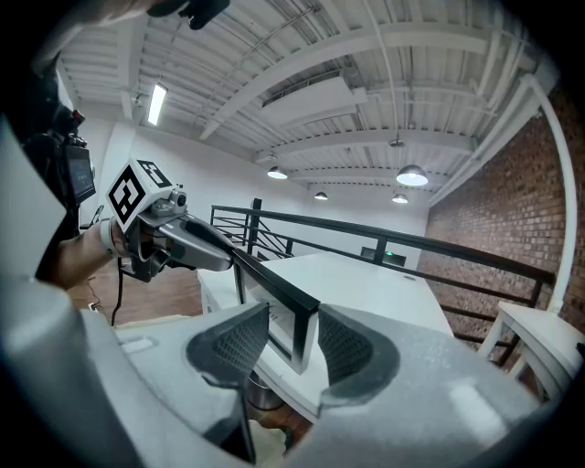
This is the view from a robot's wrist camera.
* **the spot at (389, 150) range from camera:** 2.7 metres
* **the spot at (186, 130) distance to camera:** 2.4 metres
* **depth at the spot at (332, 234):** 6.0 metres
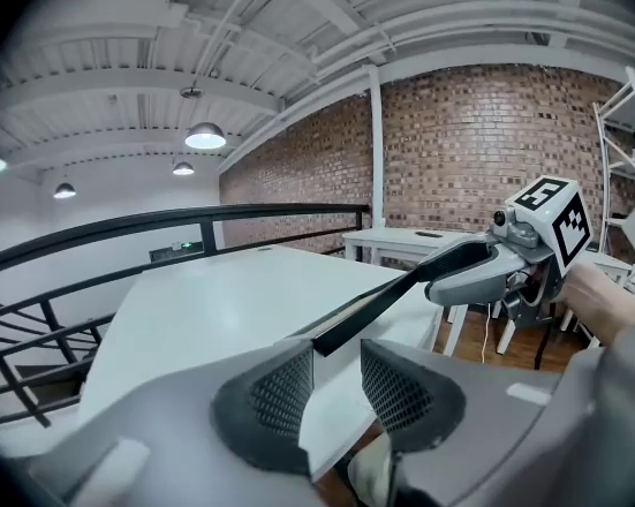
* **the spot at (324, 96) range from camera:** 2.0 metres
* **the spot at (286, 133) distance to camera:** 2.7 metres
* **depth at the spot at (371, 184):** 1.8 metres
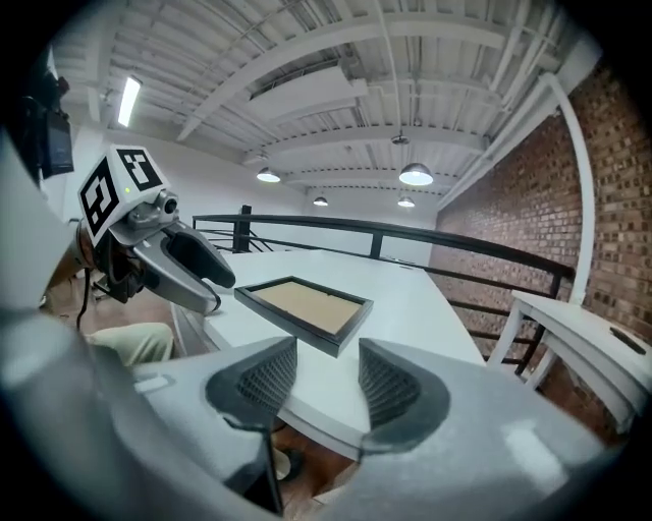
* **the spot at (285, 230) range from camera:** 5.5 metres
* **the spot at (424, 236) distance to camera:** 0.8 metres
* **depth at the spot at (354, 299):** 0.2 metres
